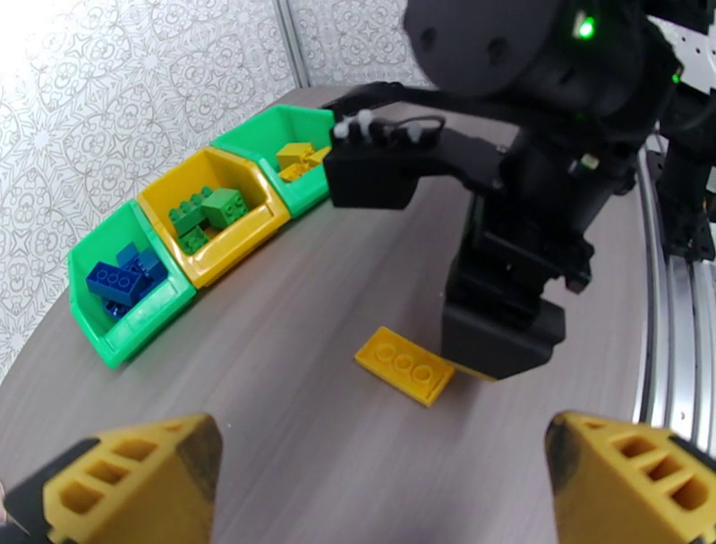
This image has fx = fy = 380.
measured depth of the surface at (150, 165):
565 mm.
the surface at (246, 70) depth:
695 mm.
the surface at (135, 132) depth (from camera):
519 mm.
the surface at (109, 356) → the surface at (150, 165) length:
425 mm.
